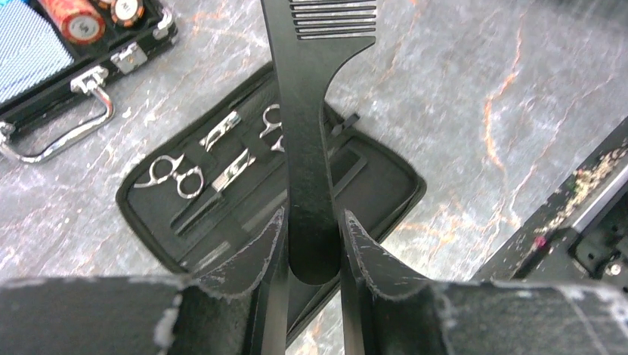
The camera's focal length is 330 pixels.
Is the spot at pixel (494,168) more than 26 cm from where the picture was taken? (Y/N)
Answer:
Y
Could you tell me how far apart the spot at pixel (507,207) and the spot at pixel (113,214) really are?
Answer:
38.5 cm
Is the spot at pixel (507,207) further away from the camera than the spot at pixel (357,298)? (Y/N)
Answer:
Y
Can you tell how far the spot at pixel (113,214) is from the camera?
Answer:
31.3 cm
The spot at pixel (15,203): how much farther than the spot at pixel (309,213)?
Answer:
18.7 cm
Kindly provide the distance between the spot at pixel (309,213) and the spot at pixel (539,277).
Answer:
29.1 cm
Find the distance between the spot at pixel (539,277) and the camera.
Answer:
30.4 cm
